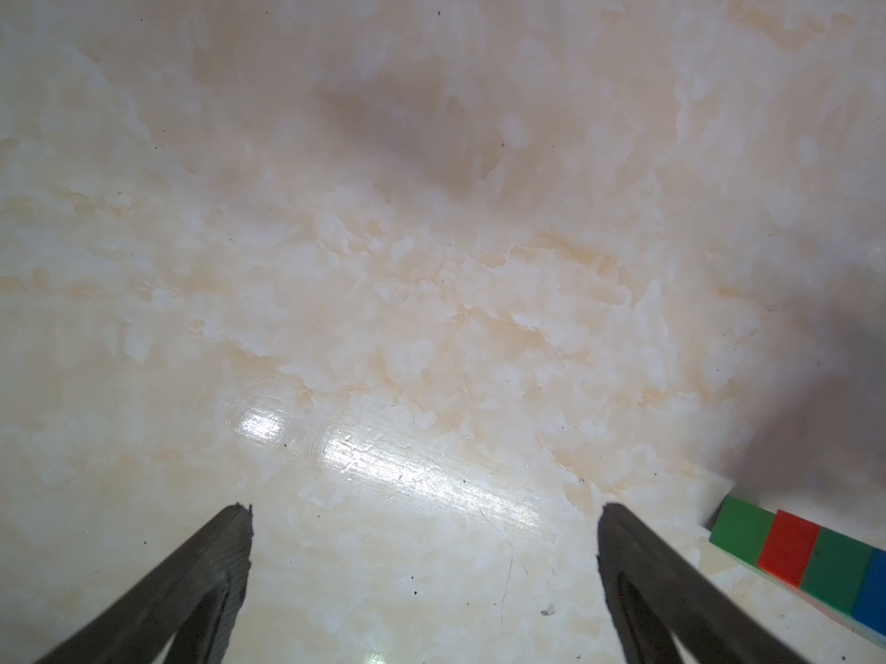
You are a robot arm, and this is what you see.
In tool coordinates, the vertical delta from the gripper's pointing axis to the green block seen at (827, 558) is 8.8 cm down.
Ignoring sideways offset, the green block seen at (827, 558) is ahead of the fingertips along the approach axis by 4.9 cm.
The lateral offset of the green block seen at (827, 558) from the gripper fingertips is 19.8 cm right.
